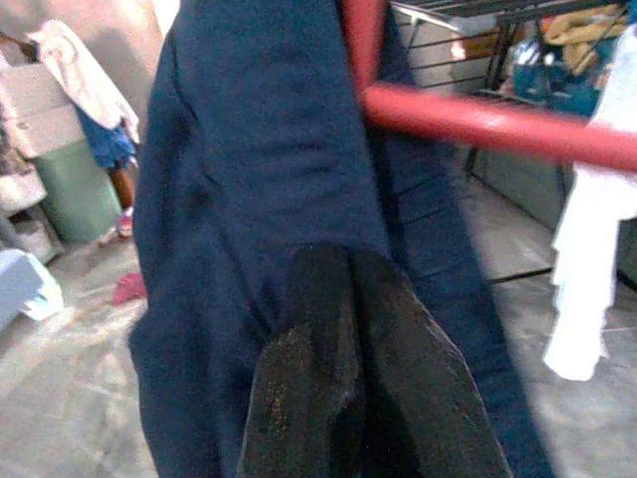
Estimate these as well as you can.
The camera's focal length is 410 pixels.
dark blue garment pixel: (258, 198)
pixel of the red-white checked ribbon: not in this picture
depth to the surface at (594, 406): 890 mm
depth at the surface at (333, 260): 80 mm
